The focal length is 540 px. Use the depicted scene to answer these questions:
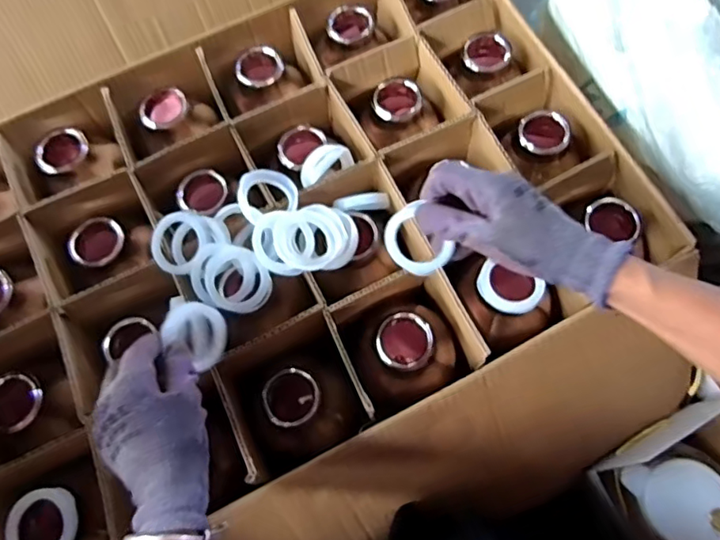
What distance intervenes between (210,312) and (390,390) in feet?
0.62

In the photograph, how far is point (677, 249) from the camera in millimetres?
522

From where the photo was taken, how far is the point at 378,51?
610 mm

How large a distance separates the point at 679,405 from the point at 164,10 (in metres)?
0.82

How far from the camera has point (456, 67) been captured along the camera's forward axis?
605 millimetres

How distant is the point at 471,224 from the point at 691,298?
152mm

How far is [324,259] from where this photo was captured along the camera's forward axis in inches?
19.79

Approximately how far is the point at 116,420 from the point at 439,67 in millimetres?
469

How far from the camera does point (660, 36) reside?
0.56 meters

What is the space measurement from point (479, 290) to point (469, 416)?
11.5 cm

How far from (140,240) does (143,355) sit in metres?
0.20

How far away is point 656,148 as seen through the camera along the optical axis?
0.59 meters

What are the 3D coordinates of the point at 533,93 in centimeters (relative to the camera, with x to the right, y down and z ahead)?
(19.1, -19.4, 59.8)

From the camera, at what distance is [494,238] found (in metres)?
0.40

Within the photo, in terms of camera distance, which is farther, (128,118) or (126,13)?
(126,13)

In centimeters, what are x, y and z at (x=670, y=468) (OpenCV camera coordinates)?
(33.6, 21.5, 58.9)

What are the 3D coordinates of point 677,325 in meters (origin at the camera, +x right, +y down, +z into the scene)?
(0.210, 0.036, 0.359)

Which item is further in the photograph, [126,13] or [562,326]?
[126,13]

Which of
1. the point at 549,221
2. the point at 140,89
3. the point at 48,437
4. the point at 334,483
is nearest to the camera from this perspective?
the point at 549,221

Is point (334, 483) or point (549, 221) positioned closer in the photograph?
point (549, 221)

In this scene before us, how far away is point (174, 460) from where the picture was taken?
363 mm

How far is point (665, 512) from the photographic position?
57.7 centimetres

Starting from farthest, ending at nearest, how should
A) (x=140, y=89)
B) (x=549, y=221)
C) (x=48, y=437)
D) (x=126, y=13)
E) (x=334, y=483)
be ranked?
(x=126, y=13)
(x=140, y=89)
(x=48, y=437)
(x=334, y=483)
(x=549, y=221)
